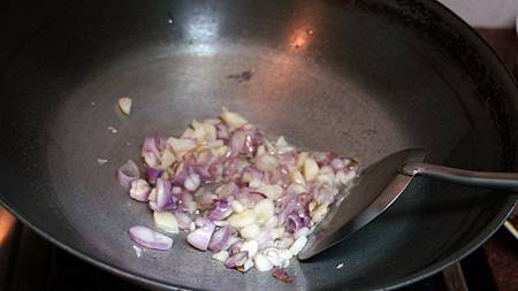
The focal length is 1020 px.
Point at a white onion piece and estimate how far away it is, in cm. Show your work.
Position in the image: (150, 238)
Opposite edges: (128, 230), (172, 246)
Size in pixels = sqrt((172 - 128)^2 + (246 - 230)^2) = 47 px
Actual size: about 2.7 cm
Depth = focal length * actual size / size in pixels = 1020 * 2.7 / 47 = 58.6 cm
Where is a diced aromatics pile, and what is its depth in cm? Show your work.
Position in the image: (236, 191)
Opposite edges: (119, 180), (337, 198)
Size in pixels = sqrt((337 - 119)^2 + (198 - 180)^2) = 219 px
Actual size: about 13.5 cm
Depth = focal length * actual size / size in pixels = 1020 * 13.5 / 219 = 62.9 cm
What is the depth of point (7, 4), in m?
0.62
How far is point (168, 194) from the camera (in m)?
0.61
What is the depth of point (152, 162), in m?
0.64
